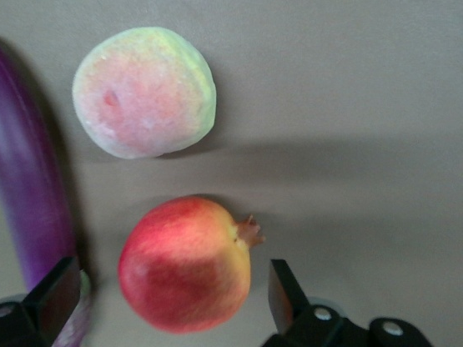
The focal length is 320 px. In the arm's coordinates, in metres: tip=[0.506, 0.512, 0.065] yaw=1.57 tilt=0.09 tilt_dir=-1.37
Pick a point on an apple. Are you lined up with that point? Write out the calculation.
Apple: pixel (186, 264)
Going straight down, the gripper lands at: (177, 264)
Gap right in the picture ≈ 0.004 m
Gap up in the picture ≈ 0.000 m
Picture right, in the arm's axes = (cos(yaw), sin(yaw)) = (cos(1.57), sin(1.57)) = (0.001, 1.000)
Picture up, in the arm's axes = (-sin(yaw), cos(yaw)) = (-1.000, 0.001)
Move = gap right × picture right + gap up × picture up = 0.004 × (0.001, 1.000) + 0.000 × (-1.000, 0.001) = (0.000, 0.004) m
Goal = tip + move = (0.506, 0.512) + (0.000, 0.004) = (0.506, 0.516) m
Distance to move = √(0.000² + 0.004²) = 0.004 m
Lined up (within 0.02 m)? 0.004 < 0.02, so yes
